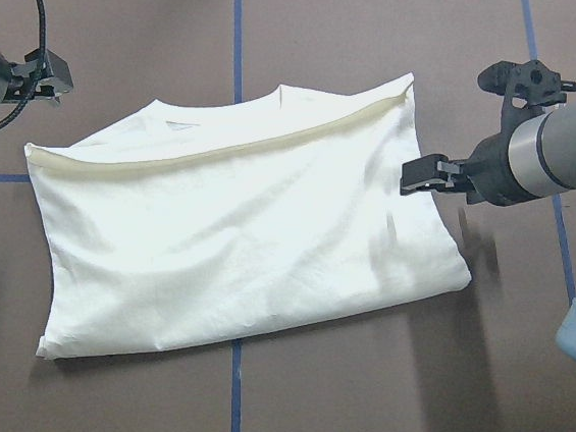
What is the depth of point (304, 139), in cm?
91.0
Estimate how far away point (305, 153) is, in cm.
89.8
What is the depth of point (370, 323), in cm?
83.4
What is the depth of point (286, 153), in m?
0.897
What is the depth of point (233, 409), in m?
0.794
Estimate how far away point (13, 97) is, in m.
0.643
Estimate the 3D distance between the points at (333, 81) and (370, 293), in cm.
31.0
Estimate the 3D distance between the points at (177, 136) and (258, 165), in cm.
10.8
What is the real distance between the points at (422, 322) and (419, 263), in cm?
6.9
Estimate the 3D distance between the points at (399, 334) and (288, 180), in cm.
23.3
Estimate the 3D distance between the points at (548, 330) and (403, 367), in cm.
17.7
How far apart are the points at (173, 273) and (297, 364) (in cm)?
17.6
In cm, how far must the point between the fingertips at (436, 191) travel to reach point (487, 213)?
8.7
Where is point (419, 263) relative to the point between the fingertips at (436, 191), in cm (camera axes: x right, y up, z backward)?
-2.5, -8.6, 1.8
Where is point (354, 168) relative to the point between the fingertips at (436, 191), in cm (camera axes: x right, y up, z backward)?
-9.4, 3.1, -3.0
